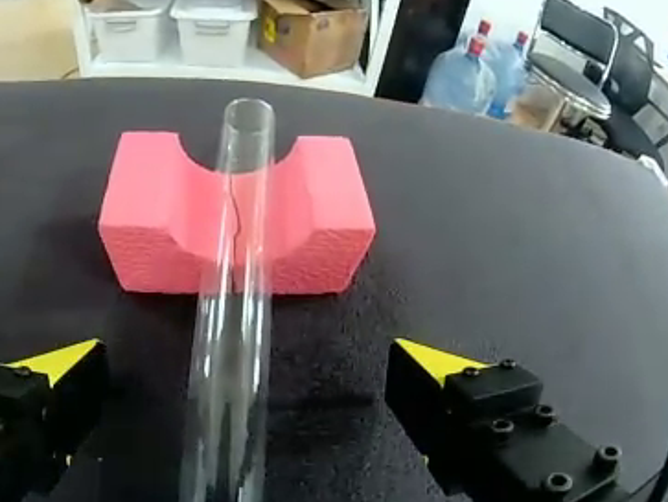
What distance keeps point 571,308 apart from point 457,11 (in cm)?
158.1

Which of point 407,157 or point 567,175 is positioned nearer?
point 407,157

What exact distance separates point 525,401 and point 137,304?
11.9cm

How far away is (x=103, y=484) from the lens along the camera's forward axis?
0.08m

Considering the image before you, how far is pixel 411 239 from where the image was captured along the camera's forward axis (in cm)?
16.9

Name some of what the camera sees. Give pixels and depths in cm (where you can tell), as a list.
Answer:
- test tube (223, 331)
- pink block (321, 219): 11.1 cm

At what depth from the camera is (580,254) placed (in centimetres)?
19.6

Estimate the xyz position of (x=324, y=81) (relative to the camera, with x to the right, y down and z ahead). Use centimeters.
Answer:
(-1.9, -64.5, 139.5)

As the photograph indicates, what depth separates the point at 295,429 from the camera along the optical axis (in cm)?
11.0

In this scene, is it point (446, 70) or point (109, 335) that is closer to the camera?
point (109, 335)

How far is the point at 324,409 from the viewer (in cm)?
11.7

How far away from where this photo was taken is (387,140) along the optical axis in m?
0.21

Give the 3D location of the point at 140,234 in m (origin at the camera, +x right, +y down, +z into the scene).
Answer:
(-0.053, -0.004, 0.099)

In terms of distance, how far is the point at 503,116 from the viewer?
185.3cm

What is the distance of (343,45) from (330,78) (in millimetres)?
145

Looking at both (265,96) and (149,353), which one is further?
(265,96)

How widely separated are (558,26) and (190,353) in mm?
1541

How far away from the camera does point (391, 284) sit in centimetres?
15.2
